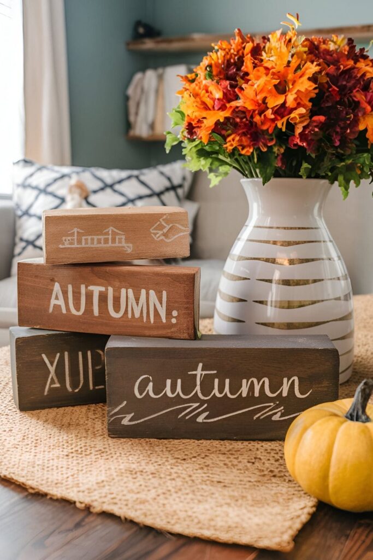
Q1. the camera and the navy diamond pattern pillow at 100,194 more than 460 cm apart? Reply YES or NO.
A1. NO

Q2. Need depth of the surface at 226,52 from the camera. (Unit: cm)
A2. approximately 86.5 cm

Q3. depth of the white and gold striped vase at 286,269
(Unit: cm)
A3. approximately 88.5 cm

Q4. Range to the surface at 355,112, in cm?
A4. approximately 82.9 cm

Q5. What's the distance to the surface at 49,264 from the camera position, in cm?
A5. approximately 85.2 cm

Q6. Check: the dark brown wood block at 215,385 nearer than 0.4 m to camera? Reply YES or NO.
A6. NO

